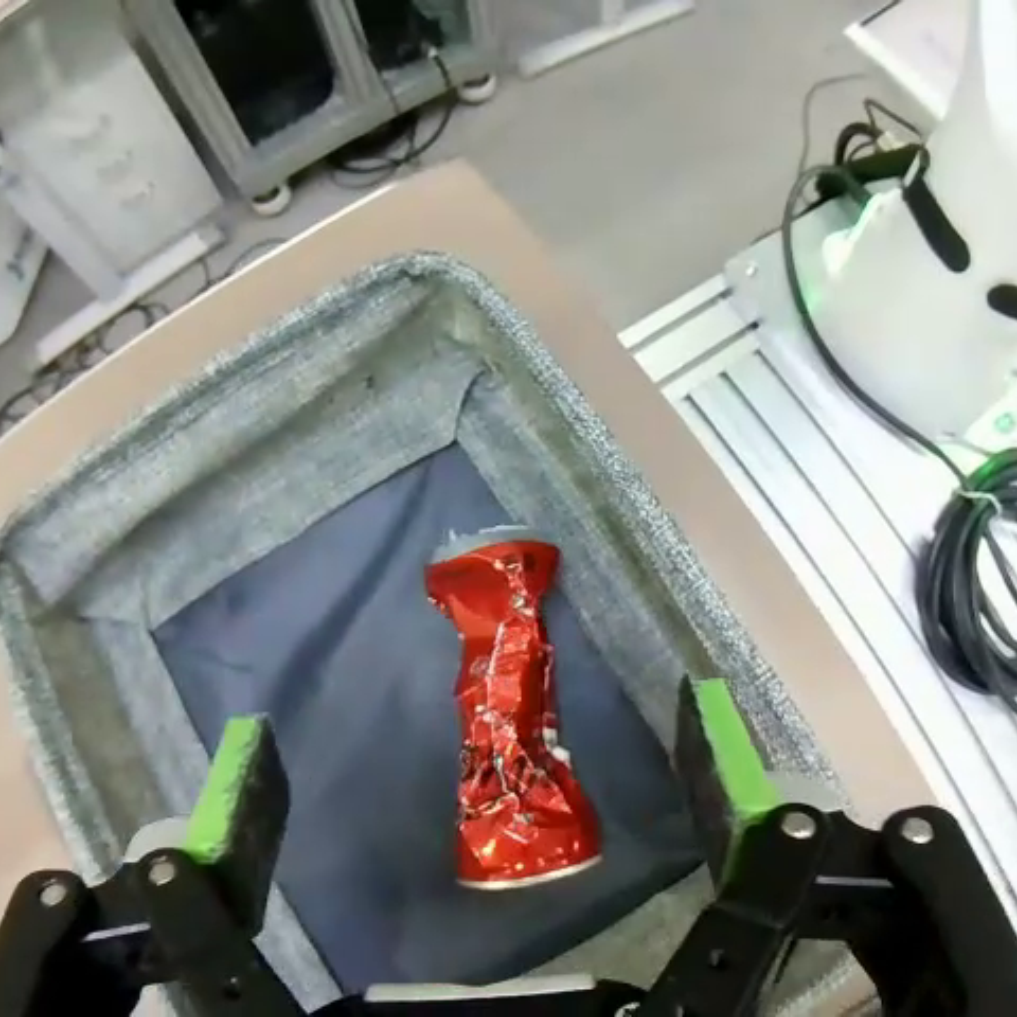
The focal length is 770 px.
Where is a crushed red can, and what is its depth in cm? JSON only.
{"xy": [526, 827], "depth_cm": 23.6}
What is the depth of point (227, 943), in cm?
8.8
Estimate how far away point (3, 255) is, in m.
1.54
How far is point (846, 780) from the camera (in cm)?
27.2
